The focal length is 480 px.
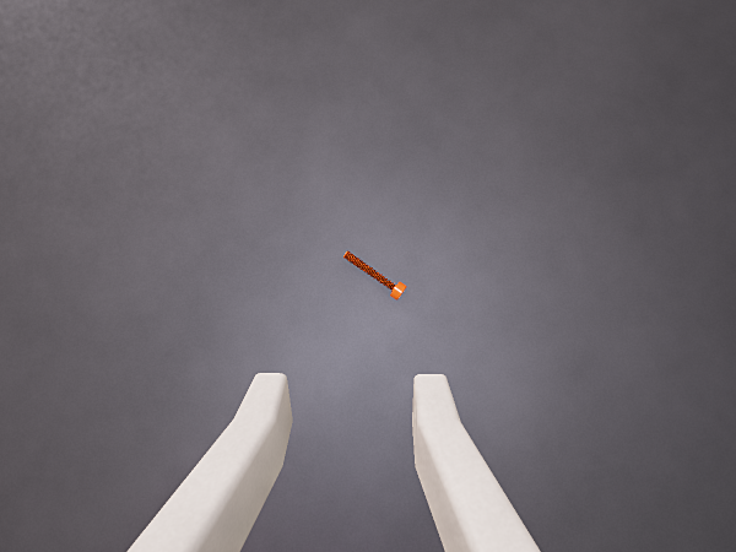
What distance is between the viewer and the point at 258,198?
0.218 meters

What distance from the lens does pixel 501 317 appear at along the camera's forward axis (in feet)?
0.688

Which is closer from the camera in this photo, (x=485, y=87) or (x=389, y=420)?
(x=389, y=420)

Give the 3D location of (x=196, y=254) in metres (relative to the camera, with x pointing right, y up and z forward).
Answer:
(-0.076, 0.010, 0.214)

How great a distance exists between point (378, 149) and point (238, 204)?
6.9 cm

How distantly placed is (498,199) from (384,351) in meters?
0.087

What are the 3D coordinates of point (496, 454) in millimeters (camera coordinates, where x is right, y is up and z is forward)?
(54, -75, 200)

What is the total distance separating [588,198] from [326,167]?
0.398ft

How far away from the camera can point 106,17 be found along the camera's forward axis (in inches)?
9.14

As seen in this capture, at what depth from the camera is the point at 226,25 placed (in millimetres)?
232

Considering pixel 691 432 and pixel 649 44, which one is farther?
pixel 649 44

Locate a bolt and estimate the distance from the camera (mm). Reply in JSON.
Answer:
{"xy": [377, 276], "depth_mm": 207}

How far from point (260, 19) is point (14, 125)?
125 millimetres

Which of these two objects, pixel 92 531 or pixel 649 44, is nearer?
pixel 92 531

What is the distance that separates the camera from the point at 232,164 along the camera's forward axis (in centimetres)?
22.0

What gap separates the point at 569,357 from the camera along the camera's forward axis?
0.679 ft

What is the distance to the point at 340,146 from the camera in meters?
0.222

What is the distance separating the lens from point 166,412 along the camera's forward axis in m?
0.203
